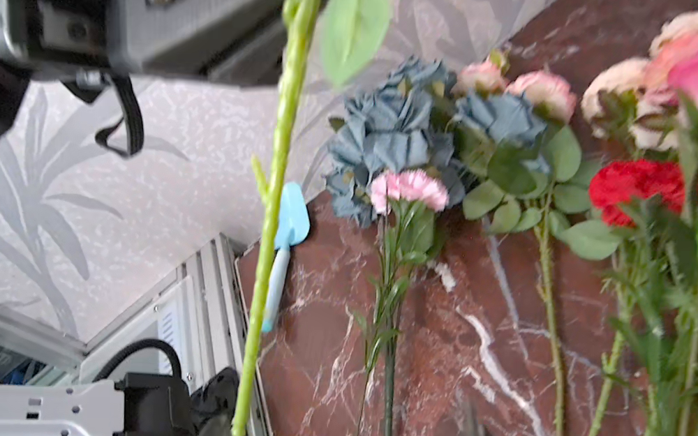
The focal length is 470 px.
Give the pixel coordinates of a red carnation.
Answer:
(635,184)

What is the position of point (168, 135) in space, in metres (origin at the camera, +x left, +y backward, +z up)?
(0.241, -0.613, 0.103)

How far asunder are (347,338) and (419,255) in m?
0.13

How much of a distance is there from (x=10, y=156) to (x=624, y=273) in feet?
2.18

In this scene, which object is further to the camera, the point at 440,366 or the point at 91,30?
the point at 440,366

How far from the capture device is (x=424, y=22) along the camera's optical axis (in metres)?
0.64

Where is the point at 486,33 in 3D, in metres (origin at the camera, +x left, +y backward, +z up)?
(-0.203, -0.682, 0.257)

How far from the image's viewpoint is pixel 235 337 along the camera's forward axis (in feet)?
1.98

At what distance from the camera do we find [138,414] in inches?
16.24

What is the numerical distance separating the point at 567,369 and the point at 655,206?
13.8 cm

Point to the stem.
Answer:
(287, 125)

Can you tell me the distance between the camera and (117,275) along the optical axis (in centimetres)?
71.6

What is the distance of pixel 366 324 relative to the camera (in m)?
0.51

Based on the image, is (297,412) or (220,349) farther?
(220,349)

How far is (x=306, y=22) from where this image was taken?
0.13 meters

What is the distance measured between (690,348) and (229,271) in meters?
0.54

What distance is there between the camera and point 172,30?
133 millimetres

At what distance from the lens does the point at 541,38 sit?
0.59 meters

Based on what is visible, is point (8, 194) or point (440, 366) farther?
point (8, 194)
